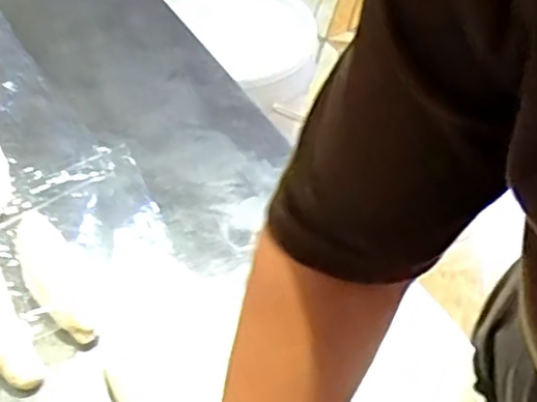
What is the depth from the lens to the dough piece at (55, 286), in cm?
57.2
